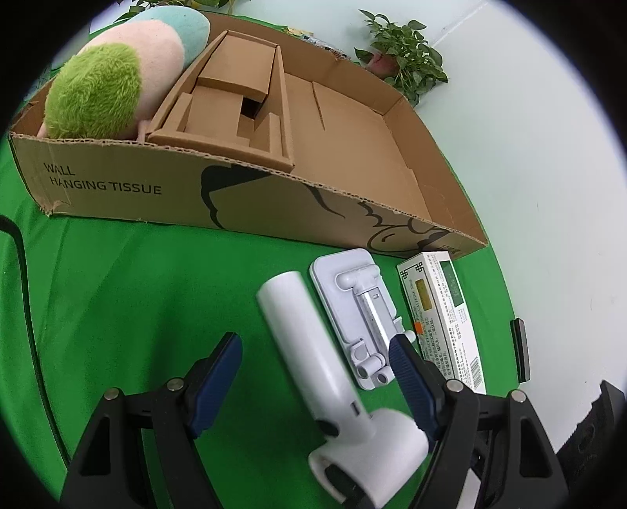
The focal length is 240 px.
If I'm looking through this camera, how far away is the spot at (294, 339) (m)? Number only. 0.129
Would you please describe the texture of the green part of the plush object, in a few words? Fuzzy and shaggy
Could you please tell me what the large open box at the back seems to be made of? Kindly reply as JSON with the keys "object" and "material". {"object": "large open box", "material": "cardboard"}
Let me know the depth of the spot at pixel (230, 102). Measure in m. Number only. 0.161
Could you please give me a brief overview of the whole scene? A gripper with two dark fingers reaches over a green surface, where a white cylindrical device, a white folding stand and a small carton are lying. Behind them is a large open box holding a colourful plush object and a smaller brown piece with compartments. A leafy plant and a pale wall are visible in the background.
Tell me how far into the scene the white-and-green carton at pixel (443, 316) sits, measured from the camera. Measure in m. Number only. 0.201
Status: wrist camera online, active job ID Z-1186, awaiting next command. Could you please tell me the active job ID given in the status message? The active job ID is Z-1186.
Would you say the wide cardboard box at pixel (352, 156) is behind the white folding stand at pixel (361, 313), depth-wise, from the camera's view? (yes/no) yes
